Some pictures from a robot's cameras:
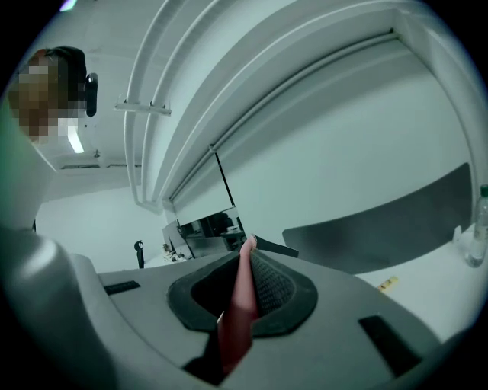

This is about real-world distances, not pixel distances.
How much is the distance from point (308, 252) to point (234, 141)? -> It comes to 89.4 cm.
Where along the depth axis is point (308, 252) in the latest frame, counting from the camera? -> Estimated at 37.8 cm.
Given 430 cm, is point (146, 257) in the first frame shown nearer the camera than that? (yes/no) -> yes
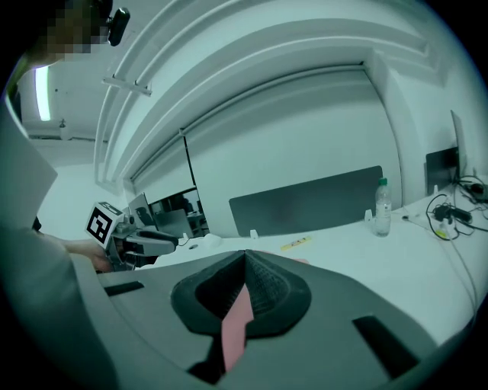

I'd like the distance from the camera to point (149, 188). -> The camera is 148.3 cm from point (149, 188).
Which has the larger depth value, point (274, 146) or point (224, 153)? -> point (224, 153)
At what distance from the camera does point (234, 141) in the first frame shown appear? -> Maybe 88.9 cm.
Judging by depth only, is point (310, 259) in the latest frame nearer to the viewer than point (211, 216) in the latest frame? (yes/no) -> yes
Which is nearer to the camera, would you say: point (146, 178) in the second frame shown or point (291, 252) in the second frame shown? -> Point (291, 252) in the second frame shown.
